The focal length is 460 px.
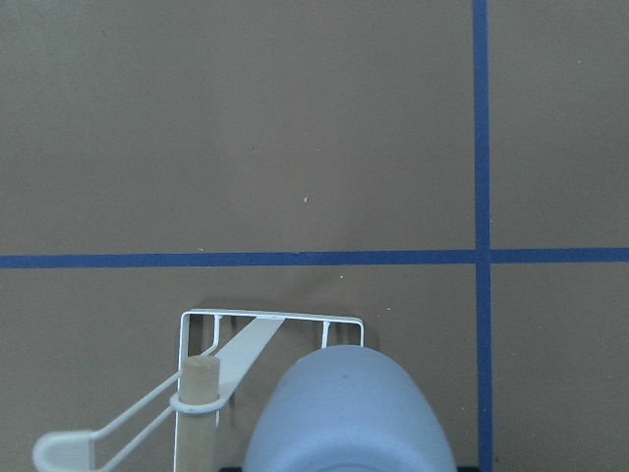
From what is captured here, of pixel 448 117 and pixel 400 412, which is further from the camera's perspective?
pixel 448 117

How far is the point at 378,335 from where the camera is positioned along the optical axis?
13.00 inches

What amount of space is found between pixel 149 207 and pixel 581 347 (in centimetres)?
32.7

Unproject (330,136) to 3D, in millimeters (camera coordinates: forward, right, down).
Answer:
(332, 12, -74)

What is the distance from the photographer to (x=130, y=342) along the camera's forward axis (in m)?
0.347

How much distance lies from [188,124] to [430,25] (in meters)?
0.190

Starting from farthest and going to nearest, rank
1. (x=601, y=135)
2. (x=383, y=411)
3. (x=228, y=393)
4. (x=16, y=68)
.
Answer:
(x=16, y=68)
(x=601, y=135)
(x=228, y=393)
(x=383, y=411)

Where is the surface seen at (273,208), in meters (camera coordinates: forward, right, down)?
(0.337, -0.030, -0.021)

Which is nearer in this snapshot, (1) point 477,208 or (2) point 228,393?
(2) point 228,393

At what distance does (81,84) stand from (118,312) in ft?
0.583

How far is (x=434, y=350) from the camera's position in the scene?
0.327 metres

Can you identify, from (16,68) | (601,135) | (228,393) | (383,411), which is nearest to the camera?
(383,411)

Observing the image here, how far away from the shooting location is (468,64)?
322 millimetres

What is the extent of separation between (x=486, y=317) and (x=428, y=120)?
14.6 cm

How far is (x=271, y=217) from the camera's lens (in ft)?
1.105

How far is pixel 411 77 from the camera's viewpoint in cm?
32.6

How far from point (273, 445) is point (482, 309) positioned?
22.8 cm

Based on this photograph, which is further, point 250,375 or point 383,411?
point 250,375

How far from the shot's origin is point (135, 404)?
0.347 metres

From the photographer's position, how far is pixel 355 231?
1.086 ft

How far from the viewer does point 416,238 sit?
32.7 centimetres

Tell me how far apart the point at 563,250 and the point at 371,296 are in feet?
0.449

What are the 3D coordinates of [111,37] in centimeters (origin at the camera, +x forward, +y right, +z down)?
(34.7, -15.5, -15.3)
